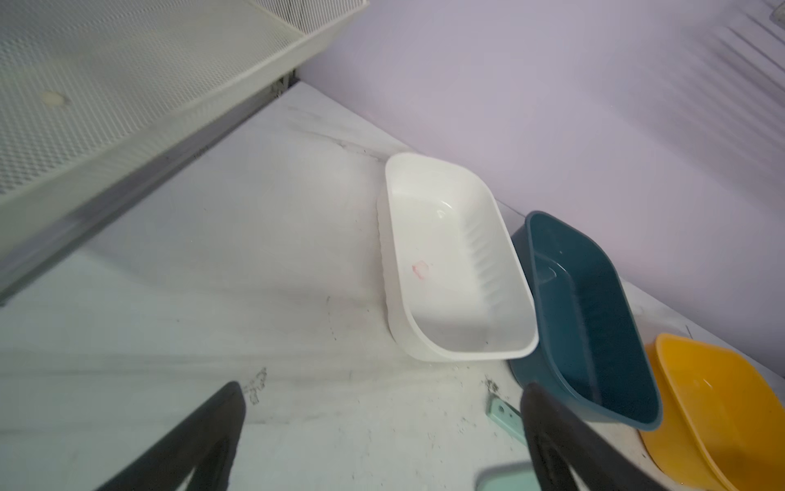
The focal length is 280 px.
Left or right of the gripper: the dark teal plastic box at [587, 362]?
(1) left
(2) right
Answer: 2
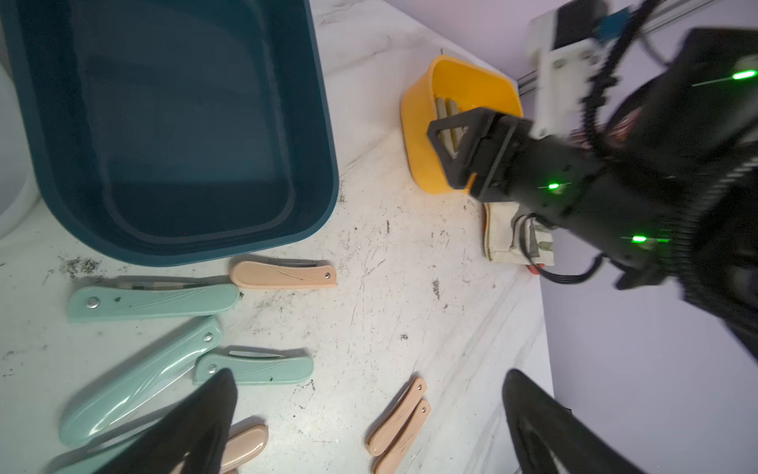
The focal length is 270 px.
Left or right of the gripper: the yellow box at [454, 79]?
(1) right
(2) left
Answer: 1
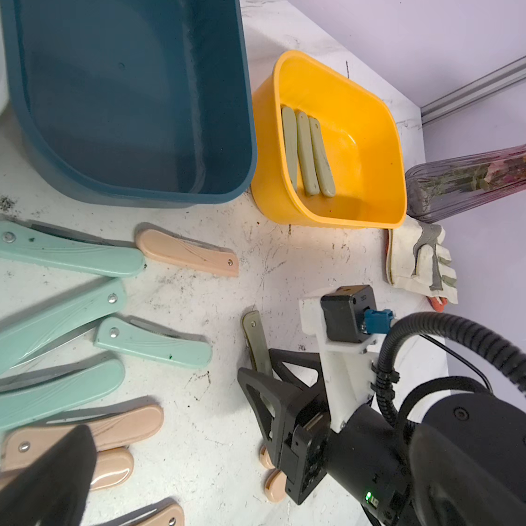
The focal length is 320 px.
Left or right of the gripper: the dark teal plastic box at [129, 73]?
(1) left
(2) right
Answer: 1
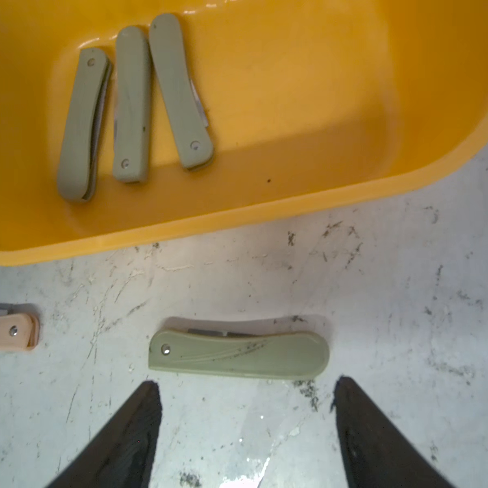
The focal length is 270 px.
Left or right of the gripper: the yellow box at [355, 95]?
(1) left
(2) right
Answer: 2
